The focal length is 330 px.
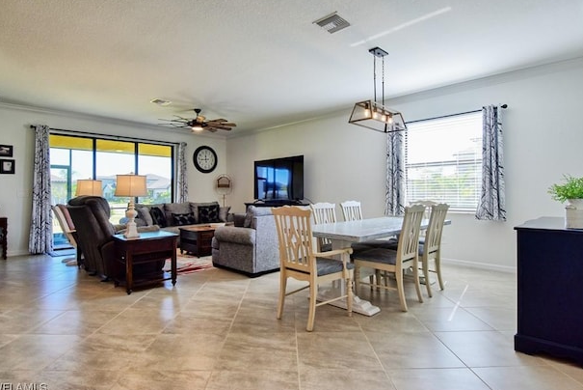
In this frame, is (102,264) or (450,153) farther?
(450,153)

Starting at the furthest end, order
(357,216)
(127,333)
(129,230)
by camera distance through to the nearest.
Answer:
(357,216) → (129,230) → (127,333)

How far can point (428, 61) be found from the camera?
3956 mm

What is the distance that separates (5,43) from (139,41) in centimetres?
143

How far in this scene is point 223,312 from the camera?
9.82 ft

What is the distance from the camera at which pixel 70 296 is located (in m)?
3.44

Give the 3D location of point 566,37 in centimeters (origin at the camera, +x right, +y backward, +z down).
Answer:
(285, -339, -164)

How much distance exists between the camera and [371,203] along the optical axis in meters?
5.84

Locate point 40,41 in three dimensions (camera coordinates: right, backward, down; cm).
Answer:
(-259, -333, -159)

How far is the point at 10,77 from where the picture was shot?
14.4 feet

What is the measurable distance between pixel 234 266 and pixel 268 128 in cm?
423

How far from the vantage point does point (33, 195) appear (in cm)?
581

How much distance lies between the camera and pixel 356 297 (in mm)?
3046

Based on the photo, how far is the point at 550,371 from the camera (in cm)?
199

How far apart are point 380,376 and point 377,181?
4162 millimetres

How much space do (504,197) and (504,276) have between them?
1034 mm

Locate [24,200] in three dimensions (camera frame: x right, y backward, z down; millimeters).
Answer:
(-4860, -5886, 95)

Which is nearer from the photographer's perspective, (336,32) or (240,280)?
(336,32)

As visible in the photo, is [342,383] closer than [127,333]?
Yes

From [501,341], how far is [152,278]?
11.6 feet

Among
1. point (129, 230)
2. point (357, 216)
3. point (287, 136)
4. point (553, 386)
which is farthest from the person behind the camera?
point (287, 136)

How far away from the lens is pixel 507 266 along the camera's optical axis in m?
4.39

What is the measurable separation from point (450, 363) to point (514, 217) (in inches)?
122
